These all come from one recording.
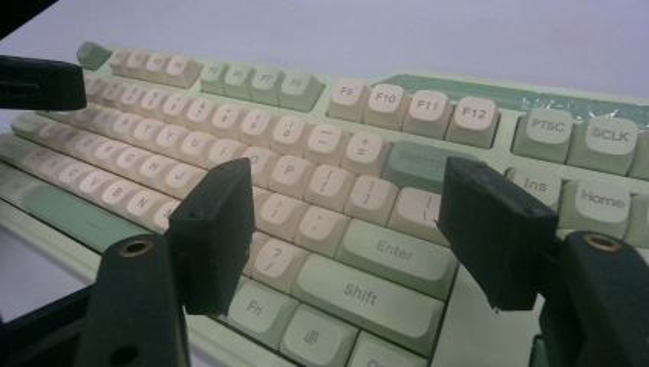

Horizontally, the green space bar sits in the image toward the left.
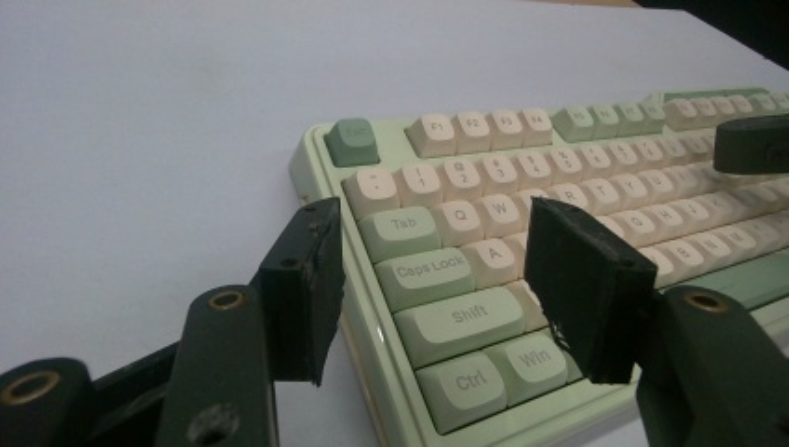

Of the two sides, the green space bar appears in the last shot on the right.
